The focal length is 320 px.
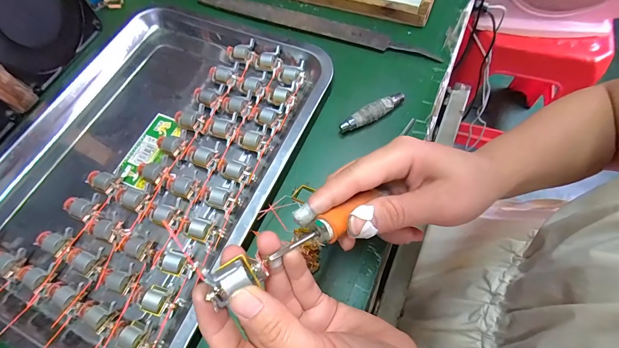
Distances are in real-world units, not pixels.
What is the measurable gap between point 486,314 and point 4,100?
1.757 feet

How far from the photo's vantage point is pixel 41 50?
1.157ft

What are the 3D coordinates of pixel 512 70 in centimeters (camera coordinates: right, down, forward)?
(51.4, -26.3, 80.8)

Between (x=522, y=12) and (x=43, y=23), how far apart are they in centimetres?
90.3

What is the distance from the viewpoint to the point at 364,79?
1.113 ft

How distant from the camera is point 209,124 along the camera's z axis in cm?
31.1

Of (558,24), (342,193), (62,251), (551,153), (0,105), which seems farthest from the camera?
(558,24)

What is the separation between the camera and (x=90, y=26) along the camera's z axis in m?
0.39

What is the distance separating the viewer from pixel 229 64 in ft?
1.18

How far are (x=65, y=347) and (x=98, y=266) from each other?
6.0 centimetres

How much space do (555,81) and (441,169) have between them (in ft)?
2.77

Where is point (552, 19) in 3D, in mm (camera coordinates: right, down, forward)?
(559, -357, 734)

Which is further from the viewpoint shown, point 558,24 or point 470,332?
point 558,24

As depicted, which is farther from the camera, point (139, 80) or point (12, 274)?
point (139, 80)

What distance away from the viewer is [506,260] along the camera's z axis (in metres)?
0.35

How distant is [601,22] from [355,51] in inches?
28.92

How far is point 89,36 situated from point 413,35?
0.39 meters

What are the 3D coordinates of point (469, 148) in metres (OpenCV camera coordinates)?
(0.520, -0.082, 1.039)

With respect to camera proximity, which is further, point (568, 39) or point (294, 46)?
point (568, 39)

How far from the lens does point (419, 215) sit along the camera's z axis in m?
0.18

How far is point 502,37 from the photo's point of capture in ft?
2.52

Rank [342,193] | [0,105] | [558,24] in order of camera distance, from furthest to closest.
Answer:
1. [558,24]
2. [0,105]
3. [342,193]

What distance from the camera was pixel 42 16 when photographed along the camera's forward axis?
34.9 centimetres
